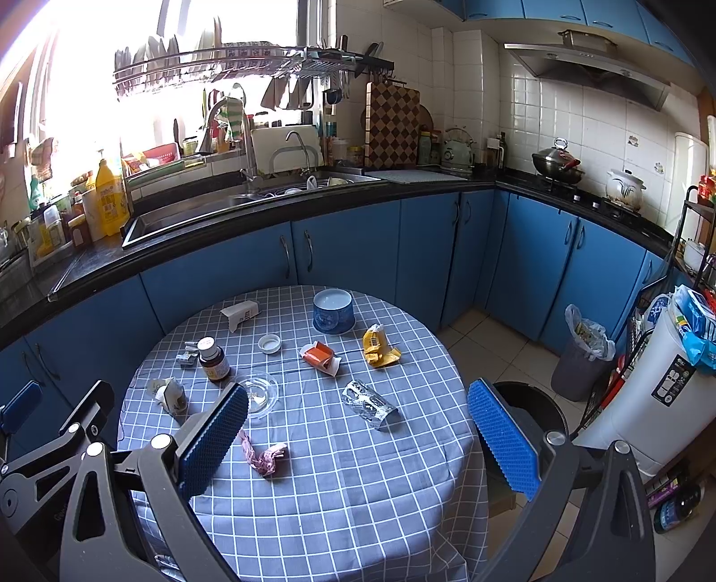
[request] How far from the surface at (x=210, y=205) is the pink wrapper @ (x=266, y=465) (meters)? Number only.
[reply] 0.912
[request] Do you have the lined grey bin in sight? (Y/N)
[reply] Y
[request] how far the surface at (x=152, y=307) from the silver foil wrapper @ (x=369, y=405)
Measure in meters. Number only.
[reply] 0.498
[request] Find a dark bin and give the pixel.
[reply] (x=533, y=403)
